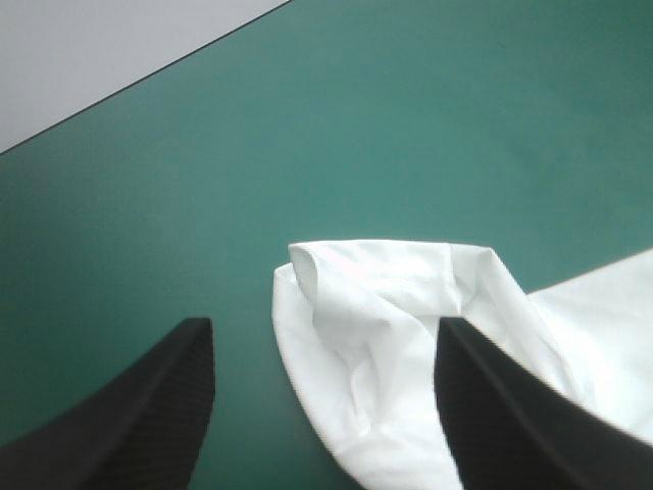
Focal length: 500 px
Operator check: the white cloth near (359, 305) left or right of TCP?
right
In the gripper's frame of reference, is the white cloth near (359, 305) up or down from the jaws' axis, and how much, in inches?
2.8 in down
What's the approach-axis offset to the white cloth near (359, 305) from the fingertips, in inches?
approx. 5.6 in
